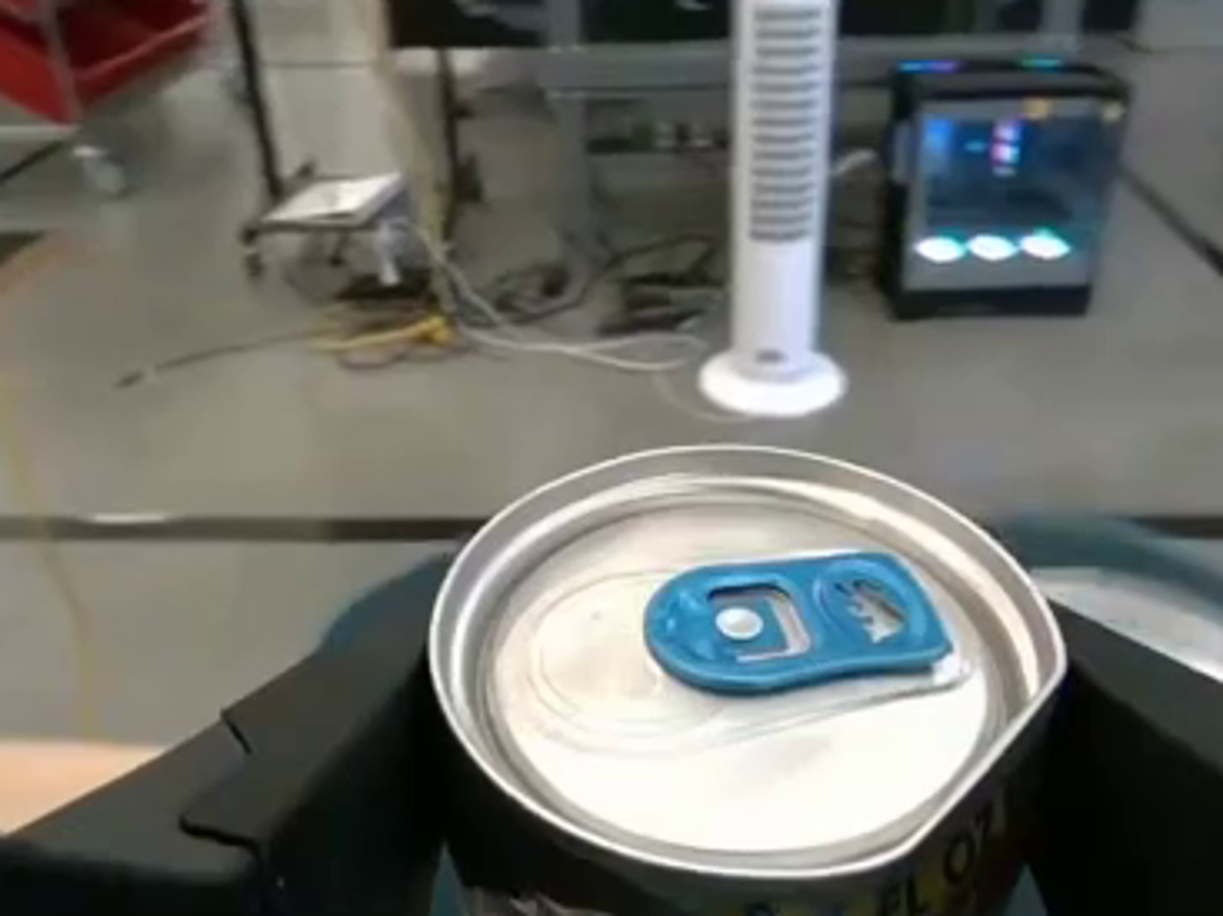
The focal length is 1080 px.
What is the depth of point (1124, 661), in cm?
8.7
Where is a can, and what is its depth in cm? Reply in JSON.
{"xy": [744, 644], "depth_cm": 8.9}
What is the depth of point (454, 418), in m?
2.169
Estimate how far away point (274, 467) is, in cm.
203.4
